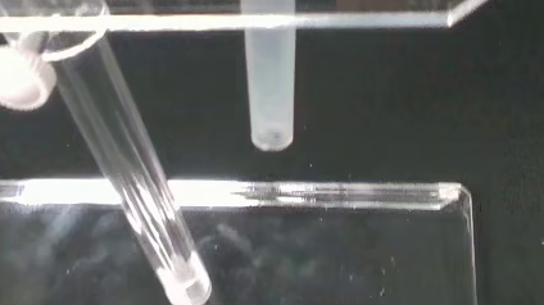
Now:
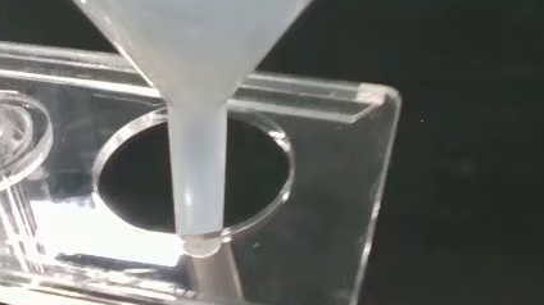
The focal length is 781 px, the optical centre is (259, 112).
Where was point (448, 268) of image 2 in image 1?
[513, 74]
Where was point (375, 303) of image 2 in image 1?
[436, 122]
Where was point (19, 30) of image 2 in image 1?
out of view
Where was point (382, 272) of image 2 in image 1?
[439, 89]
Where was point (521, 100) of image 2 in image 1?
out of view
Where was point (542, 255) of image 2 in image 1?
out of view
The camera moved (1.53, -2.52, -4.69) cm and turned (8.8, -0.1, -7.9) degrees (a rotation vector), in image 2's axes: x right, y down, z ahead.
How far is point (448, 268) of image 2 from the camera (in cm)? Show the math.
Same point in image 1: (513, 74)
Lens distortion: small
With the camera's turn undone = (513, 74) rotated by (-8.8, 0.1, 7.9) degrees = (511, 230)
Parallax in x = 511 - 448 = 63 px
Pixels from centre = 511 - 259 = 252 px
Depth = (focal length * move right - pixels from centre * move ahead) / parallax = (781 * 1.53 - 252 * (-4.69)) / 63 = (1194.93 - (-1181.88)) / 63 = 2376.81 / 63 = 37.7 cm
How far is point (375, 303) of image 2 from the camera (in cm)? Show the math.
Same point in image 1: (436, 122)
Lens distortion: small
With the camera's turn undone = (436, 122) rotated by (-8.8, 0.1, 7.9) degrees = (429, 268)
Parallax in x = 429 - 375 = 54 px
Pixels from centre = 429 - 259 = 170 px
Depth = (focal length * move right - pixels from centre * move ahead) / parallax = (781 * 1.53 - 170 * (-4.69)) / 54 = (1194.93 - (-797.3)) / 54 = 1992.23 / 54 = 36.9 cm
